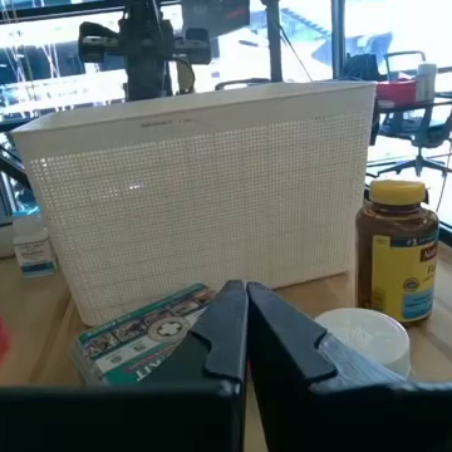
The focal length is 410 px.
Suppose a cable pulls the jar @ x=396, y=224 and the white cap @ x=364, y=328 toward the lens at the same speed. Does the white cap @ x=364, y=328 arrive first?
Options: yes | no
yes
From the camera's view, which side of the white cap @ x=364, y=328, left or right, is farther from the gripper?
Options: left | right
right
To bring the camera into contact with one of the jar or the white cap @ x=364, y=328, which needs less travel?
Options: the jar | the white cap
the white cap
